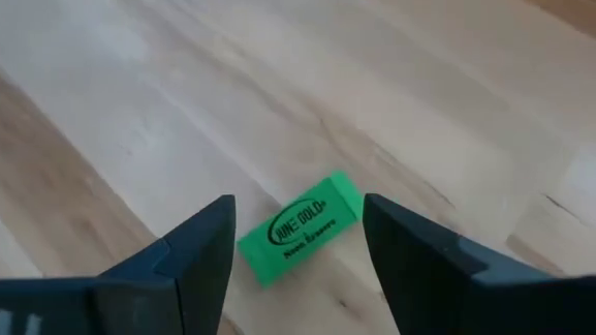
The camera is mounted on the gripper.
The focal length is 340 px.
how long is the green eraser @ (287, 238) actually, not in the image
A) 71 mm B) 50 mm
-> B
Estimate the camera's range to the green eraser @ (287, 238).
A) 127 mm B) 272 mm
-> A
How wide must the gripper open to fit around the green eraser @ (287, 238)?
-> 20 mm
